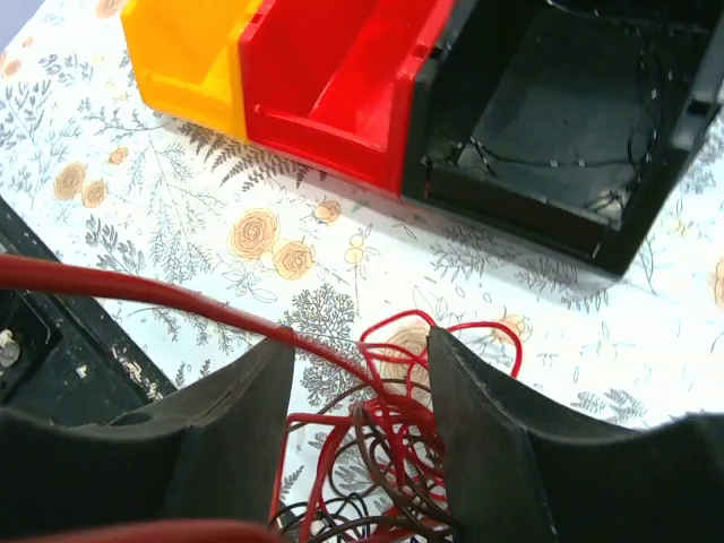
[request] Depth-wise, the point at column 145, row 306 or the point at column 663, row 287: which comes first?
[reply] The point at column 663, row 287.
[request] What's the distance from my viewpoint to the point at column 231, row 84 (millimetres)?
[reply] Around 283 mm.
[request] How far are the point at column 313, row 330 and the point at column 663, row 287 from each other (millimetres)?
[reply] Around 192 mm.
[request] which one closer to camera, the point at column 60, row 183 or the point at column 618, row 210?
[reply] The point at column 618, row 210.
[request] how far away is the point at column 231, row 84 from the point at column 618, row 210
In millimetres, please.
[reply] Around 242 mm.
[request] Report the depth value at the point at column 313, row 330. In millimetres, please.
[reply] Around 276 mm.
